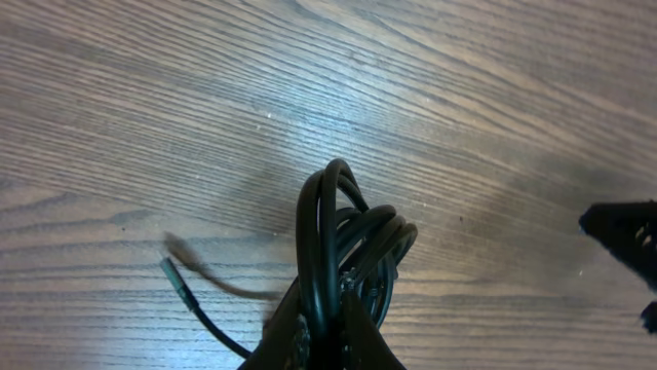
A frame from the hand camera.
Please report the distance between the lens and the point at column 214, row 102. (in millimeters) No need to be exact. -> 215 mm.
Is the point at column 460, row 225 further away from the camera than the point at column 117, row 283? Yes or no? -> Yes.
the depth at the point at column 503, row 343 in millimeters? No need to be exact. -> 274 mm.
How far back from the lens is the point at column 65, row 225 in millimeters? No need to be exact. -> 207 mm.
